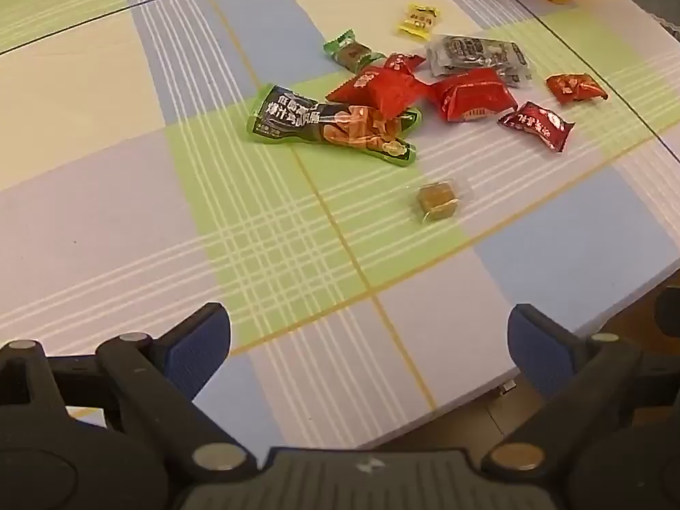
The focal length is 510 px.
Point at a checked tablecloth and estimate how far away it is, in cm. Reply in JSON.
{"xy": [110, 165], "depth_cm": 31.9}
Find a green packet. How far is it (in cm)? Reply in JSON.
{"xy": [330, 128], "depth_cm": 33.3}
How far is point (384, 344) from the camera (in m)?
0.268
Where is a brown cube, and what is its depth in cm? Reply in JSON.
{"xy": [439, 201], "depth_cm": 31.9}
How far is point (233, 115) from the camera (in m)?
0.357
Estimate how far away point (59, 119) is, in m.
0.338
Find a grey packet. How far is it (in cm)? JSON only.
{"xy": [478, 59], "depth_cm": 39.1}
